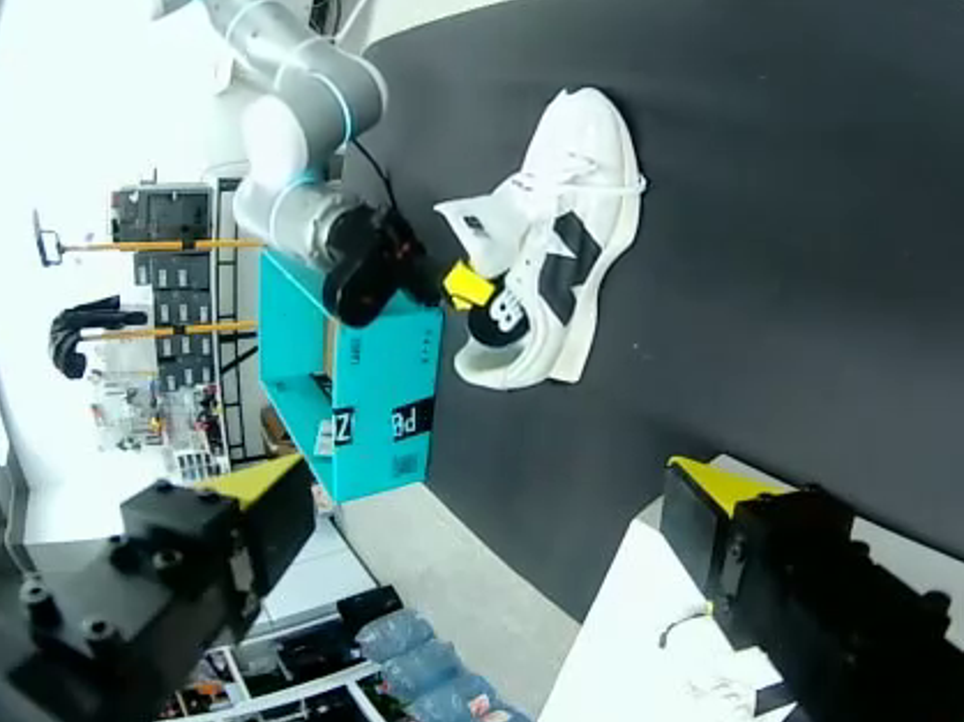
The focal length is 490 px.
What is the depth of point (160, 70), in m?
2.342
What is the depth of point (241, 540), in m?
0.069
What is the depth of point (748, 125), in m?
0.325
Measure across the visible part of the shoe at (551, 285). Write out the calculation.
Real span ≈ 24.2 cm
Edge pixels: (533, 134), (563, 381)
Apparent span = √((563 − 533)² + (381 − 134)²) = 249 px
